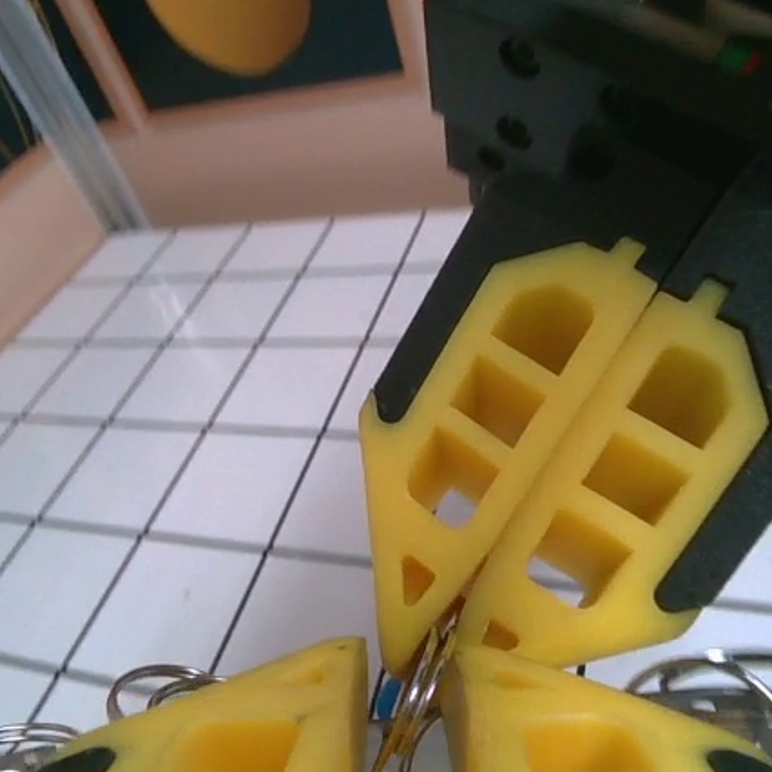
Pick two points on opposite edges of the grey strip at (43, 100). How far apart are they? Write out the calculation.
Physical span: about 6.1 cm
Endpoints: (27, 111), (74, 83)
Apparent span = sqrt((74 - 27)^2 + (111 - 83)^2) = 55 px
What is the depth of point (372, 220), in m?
0.72
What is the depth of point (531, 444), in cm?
9.3
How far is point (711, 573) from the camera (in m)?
0.09
